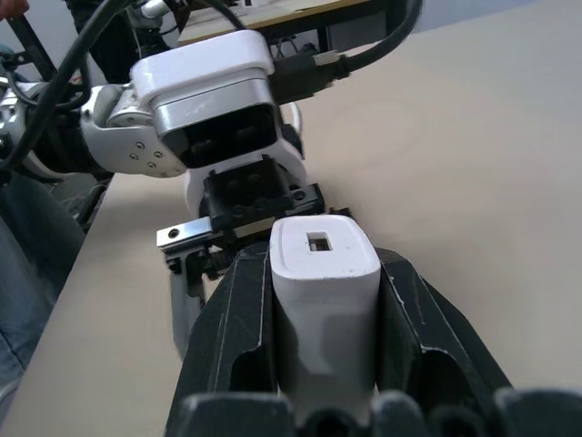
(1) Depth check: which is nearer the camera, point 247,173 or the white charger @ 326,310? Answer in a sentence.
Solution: Comparing point 247,173 with the white charger @ 326,310, the nearer to the camera is the white charger @ 326,310.
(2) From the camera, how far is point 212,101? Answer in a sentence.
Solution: Measured from the camera, point 212,101 is 12 cm away.
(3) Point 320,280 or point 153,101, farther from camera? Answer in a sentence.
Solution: Of point 320,280 and point 153,101, the one sitting further away is point 153,101.
